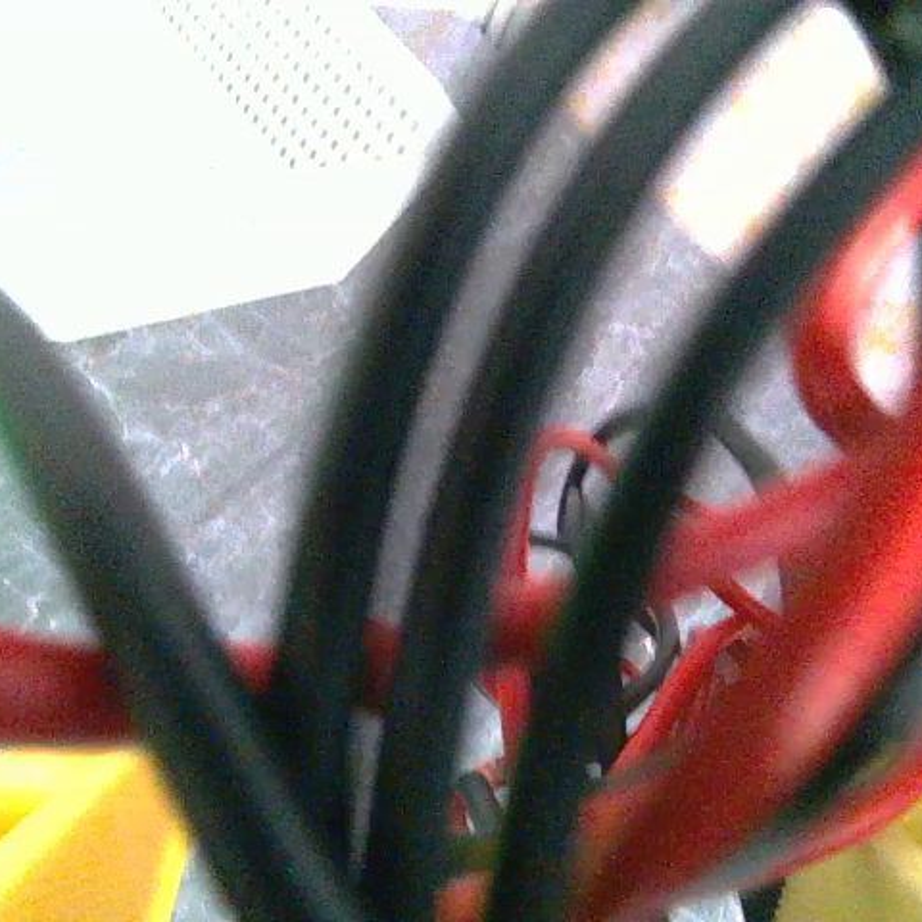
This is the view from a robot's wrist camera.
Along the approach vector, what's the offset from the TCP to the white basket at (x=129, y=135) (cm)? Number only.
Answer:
38.8
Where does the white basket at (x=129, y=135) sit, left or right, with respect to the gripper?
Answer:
left
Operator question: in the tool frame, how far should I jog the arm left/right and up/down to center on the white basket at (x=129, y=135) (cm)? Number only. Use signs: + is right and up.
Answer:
-18.5, 5.4
